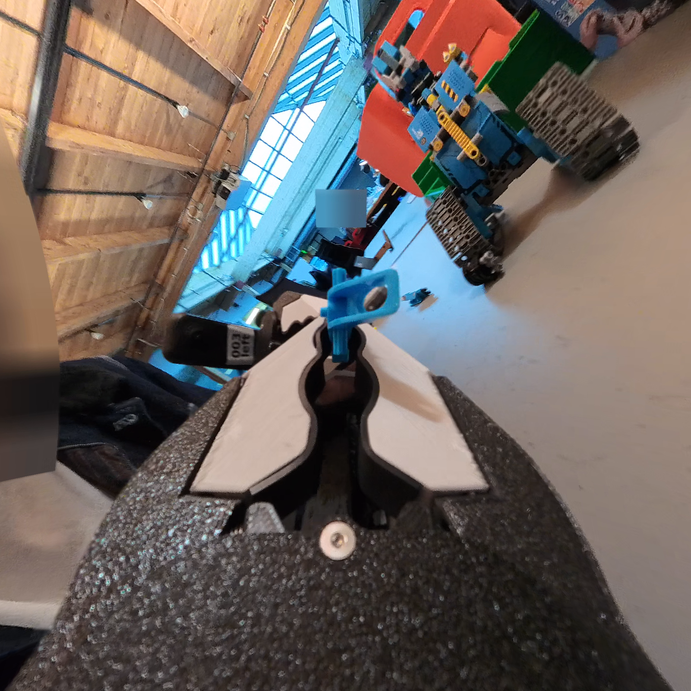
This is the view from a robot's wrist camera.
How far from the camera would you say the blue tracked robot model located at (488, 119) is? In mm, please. 266 mm.
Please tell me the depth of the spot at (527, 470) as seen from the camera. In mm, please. 67 mm.
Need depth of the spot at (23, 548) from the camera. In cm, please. 23.4 cm.
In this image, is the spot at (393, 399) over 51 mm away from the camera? Yes.
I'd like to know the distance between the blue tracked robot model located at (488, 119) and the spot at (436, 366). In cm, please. 22.3 cm.
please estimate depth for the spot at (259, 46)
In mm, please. 4081 mm.
